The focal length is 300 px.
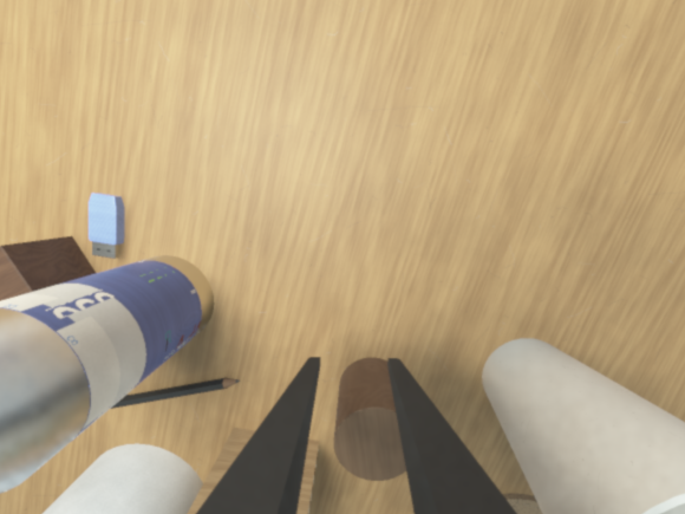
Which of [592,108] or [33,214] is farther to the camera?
[33,214]

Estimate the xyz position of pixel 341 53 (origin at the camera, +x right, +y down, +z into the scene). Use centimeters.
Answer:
(0.0, -10.8, 15.5)

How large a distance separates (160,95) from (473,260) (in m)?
0.201

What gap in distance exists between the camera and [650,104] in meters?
0.152

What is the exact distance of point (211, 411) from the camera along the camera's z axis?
20.3 cm

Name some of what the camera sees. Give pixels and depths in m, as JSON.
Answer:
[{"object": "pencil", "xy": [175, 391], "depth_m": 0.193}, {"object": "plug", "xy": [105, 225], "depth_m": 0.173}, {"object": "cylinder", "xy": [367, 422], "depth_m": 0.145}, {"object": "block", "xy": [24, 269], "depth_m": 0.151}, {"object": "cup", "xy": [601, 449], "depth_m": 0.100}, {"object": "bottle", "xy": [69, 360], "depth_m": 0.096}]

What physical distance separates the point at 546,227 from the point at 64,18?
0.288 m

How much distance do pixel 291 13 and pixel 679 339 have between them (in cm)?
28.9

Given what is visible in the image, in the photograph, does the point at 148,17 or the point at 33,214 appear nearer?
the point at 148,17

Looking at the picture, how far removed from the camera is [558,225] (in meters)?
0.167

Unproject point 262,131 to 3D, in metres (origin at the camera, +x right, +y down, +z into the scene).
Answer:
(-0.045, -0.070, 0.165)

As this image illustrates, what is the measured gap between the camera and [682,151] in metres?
0.156

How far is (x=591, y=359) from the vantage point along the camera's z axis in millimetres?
182

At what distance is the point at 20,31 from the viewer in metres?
0.162

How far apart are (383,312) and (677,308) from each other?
0.171 metres

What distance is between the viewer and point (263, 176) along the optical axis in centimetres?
17.0

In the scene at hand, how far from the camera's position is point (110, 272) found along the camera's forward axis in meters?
0.141
